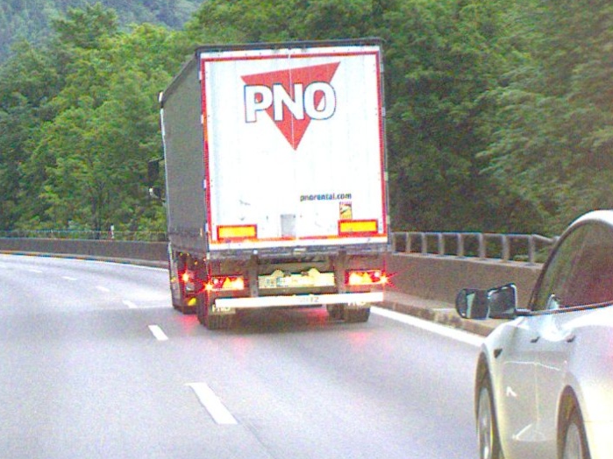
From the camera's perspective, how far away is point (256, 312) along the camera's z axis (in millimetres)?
42840

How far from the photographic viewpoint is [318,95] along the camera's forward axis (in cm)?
4072

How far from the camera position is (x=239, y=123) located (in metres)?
40.5

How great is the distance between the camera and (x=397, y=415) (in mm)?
24132

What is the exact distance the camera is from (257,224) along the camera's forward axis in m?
40.7

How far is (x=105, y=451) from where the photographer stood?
68.6 feet

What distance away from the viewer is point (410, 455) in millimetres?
20878
